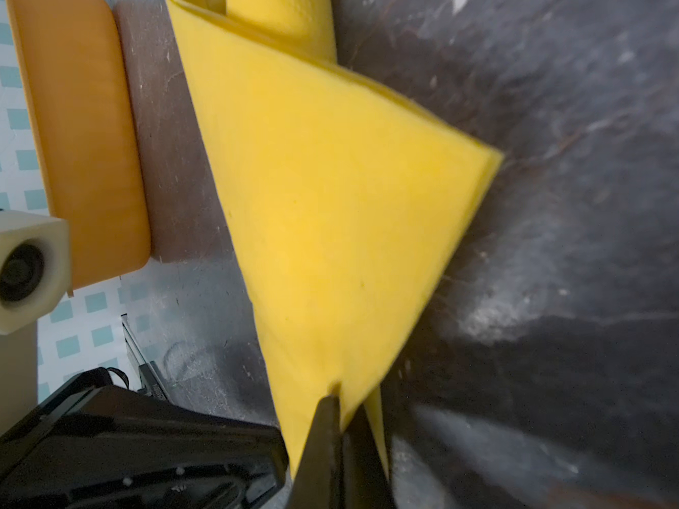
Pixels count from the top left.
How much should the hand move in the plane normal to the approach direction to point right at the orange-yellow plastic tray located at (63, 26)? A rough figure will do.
left 8 inches; up 4 inches
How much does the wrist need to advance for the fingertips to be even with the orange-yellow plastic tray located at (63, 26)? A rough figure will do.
9 inches
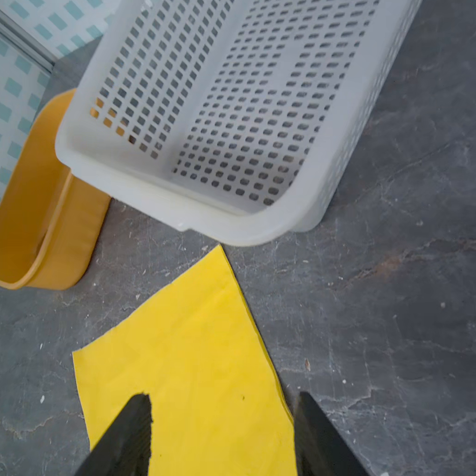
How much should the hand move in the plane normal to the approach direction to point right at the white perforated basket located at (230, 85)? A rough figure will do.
right 1 inch; up 3 inches
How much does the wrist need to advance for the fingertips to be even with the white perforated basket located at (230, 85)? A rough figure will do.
12 inches
